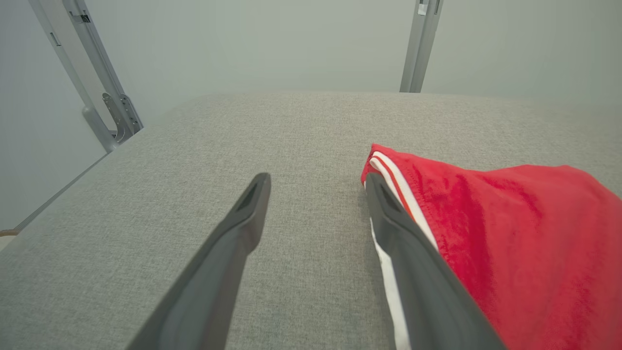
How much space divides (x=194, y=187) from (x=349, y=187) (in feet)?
0.53

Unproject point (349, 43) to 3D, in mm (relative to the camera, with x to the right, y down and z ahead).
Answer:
(113, -363, 696)

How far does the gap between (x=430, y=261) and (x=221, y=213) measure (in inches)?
7.67

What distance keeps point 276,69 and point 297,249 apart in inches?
27.27

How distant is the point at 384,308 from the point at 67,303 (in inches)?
9.28

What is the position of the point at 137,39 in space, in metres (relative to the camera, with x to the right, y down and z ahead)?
(-0.564, -0.411, 0.744)

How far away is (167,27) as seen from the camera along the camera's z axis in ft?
2.35

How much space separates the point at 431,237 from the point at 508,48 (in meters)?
0.81

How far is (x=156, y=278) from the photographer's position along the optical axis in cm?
17.8

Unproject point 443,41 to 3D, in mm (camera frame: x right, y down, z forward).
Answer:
(386, -363, 676)

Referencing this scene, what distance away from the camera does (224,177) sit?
25.9 cm

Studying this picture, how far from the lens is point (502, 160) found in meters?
0.26

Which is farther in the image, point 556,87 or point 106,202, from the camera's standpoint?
point 556,87

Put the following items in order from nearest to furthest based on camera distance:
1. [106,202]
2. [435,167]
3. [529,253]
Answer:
[529,253] → [435,167] → [106,202]

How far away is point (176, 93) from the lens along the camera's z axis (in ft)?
2.78

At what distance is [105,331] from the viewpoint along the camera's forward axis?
15.4 cm

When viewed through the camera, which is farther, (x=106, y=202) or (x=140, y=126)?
(x=140, y=126)

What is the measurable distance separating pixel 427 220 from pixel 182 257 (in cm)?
19.2

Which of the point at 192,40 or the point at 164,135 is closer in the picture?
the point at 164,135

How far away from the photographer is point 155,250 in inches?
7.68

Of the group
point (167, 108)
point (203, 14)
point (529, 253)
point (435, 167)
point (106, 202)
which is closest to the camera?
point (529, 253)

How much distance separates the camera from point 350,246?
0.19m

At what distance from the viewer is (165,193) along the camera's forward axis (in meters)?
0.24
